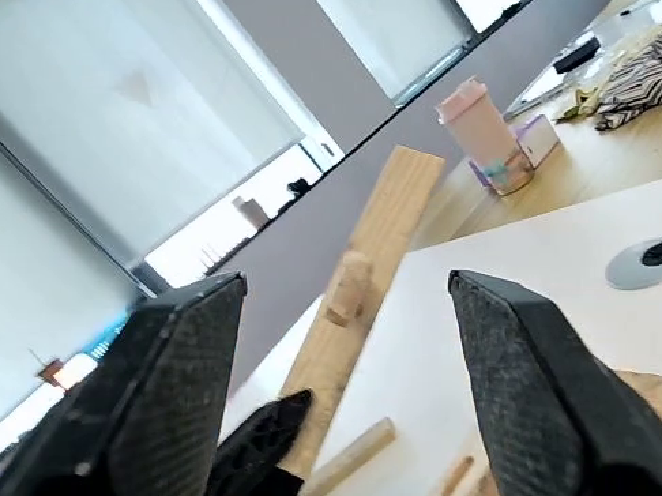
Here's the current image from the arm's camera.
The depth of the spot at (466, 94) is 63 centimetres.
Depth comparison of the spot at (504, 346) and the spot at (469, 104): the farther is the spot at (469, 104).
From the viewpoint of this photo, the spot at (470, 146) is 66 centimetres away.
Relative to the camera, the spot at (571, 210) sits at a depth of 45 centimetres.
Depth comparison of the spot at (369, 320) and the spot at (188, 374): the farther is the spot at (369, 320).
